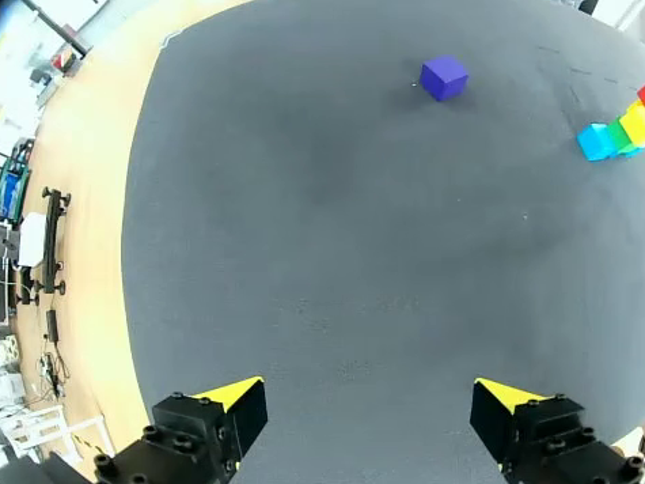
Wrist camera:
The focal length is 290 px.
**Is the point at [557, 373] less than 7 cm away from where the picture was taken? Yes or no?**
No

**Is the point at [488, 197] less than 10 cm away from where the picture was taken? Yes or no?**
No

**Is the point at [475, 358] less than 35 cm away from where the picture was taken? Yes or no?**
Yes

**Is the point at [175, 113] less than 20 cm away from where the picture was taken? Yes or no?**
No

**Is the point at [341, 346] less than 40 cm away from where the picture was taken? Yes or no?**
Yes

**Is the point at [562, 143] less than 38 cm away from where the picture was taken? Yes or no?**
Yes

